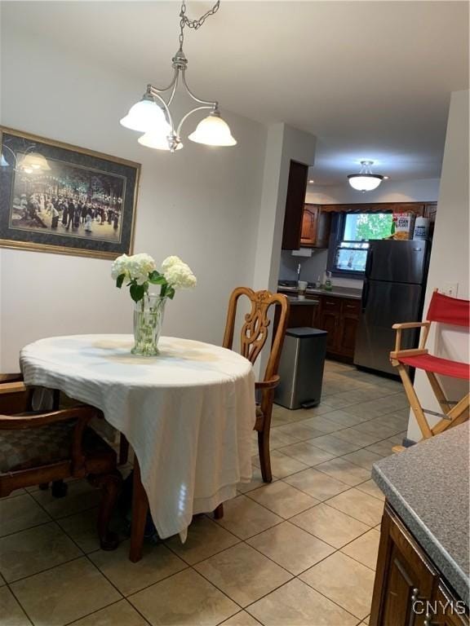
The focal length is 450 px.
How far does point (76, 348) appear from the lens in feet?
6.84

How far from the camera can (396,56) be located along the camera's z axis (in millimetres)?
2463

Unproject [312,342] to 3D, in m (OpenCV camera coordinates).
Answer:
(0.66, 0.26, 3.90)

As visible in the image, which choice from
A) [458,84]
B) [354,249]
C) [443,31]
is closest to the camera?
[443,31]

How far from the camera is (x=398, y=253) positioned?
209 inches

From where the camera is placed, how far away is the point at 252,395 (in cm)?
203

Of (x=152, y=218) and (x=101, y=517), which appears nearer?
(x=101, y=517)

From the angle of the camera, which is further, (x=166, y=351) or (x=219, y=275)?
(x=219, y=275)

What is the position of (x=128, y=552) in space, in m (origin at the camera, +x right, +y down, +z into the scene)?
(-0.43, 0.97, 1.83)

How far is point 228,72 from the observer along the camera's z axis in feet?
9.40

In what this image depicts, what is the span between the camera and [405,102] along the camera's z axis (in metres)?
3.10

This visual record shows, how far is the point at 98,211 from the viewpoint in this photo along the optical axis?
306cm

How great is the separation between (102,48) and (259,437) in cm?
246

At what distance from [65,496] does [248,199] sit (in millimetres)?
2751

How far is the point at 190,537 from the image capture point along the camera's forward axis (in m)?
1.98

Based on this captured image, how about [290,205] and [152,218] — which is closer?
[152,218]

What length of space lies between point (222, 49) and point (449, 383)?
100 inches

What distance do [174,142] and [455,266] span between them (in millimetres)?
2012

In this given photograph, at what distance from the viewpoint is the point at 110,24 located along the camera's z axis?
242 cm

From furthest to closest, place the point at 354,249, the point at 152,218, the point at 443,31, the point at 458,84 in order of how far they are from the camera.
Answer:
the point at 354,249
the point at 152,218
the point at 458,84
the point at 443,31

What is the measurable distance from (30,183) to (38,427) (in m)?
1.63

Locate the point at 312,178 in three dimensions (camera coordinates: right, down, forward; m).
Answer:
(1.05, -1.84, 6.16)

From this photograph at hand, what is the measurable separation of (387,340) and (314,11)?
3.97 meters
